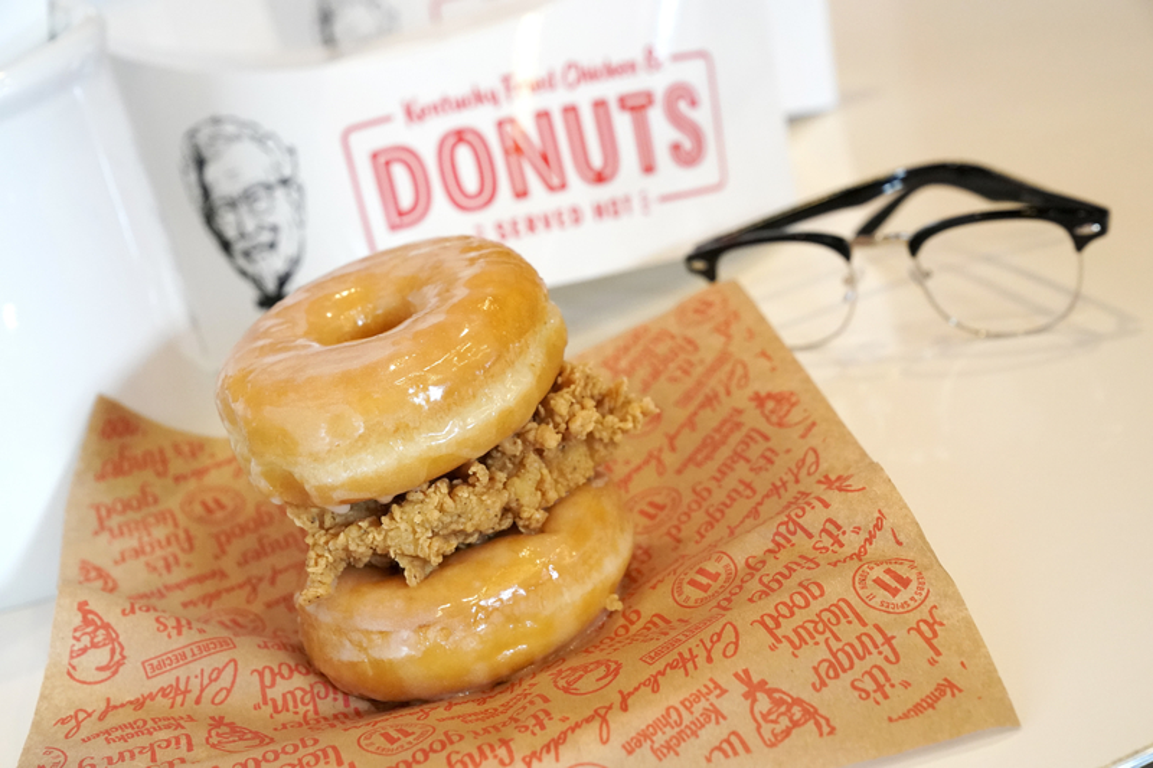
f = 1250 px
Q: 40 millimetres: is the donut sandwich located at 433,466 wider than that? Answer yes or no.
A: Yes.
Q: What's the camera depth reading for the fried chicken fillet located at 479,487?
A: 304 millimetres.
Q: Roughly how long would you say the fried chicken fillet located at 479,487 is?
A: 99 millimetres.
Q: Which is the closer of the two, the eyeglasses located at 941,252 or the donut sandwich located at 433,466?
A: The donut sandwich.
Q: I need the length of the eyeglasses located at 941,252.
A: 155 millimetres.
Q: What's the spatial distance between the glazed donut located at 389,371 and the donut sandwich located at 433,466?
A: 25 millimetres.
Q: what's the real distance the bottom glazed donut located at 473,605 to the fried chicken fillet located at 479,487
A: 28 millimetres.
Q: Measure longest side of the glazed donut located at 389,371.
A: 81 millimetres.
